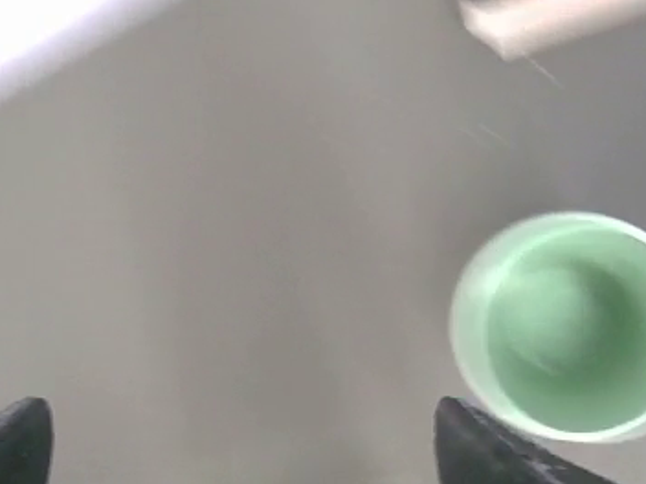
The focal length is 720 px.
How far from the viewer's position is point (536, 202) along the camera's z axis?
428 mm

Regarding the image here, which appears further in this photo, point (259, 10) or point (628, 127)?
point (259, 10)

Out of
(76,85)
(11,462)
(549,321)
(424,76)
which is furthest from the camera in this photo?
(76,85)

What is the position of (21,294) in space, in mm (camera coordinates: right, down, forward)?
(-229, 39, 528)

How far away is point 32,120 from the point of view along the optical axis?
1.785ft

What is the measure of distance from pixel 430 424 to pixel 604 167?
0.176 m

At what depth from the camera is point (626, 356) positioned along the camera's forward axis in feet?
1.282

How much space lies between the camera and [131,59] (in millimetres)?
524

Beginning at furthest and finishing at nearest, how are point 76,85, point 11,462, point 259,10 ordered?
point 76,85 > point 259,10 > point 11,462

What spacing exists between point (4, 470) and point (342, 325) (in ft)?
1.139

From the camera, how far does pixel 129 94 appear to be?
1.705 feet

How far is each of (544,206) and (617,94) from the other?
0.072 metres

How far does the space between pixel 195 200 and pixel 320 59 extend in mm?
124

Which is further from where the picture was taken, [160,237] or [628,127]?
[160,237]

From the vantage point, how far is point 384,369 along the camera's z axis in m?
0.441

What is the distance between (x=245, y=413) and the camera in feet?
1.522

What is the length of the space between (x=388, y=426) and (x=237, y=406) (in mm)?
101

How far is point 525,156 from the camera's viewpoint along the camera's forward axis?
1.422 ft

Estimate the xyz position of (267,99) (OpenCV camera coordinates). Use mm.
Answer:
(-38, -93, 486)

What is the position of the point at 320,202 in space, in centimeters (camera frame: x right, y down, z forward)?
(-0.3, -2.4, 46.6)

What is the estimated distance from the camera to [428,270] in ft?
1.447

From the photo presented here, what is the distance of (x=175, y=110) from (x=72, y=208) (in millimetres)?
106

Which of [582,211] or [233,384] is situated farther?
[233,384]
